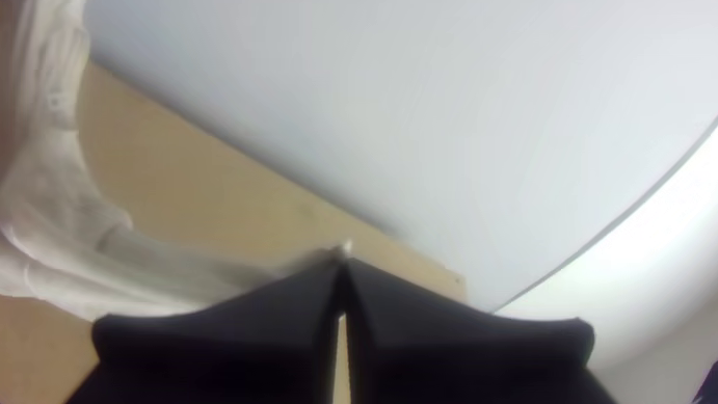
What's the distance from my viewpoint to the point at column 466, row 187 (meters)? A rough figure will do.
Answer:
0.63 meters
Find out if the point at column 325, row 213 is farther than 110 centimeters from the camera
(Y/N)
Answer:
N
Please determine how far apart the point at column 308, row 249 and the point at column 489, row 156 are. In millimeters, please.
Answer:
349 millimeters
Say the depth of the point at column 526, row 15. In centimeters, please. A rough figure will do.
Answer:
43 centimeters
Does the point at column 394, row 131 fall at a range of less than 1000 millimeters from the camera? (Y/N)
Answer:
Y
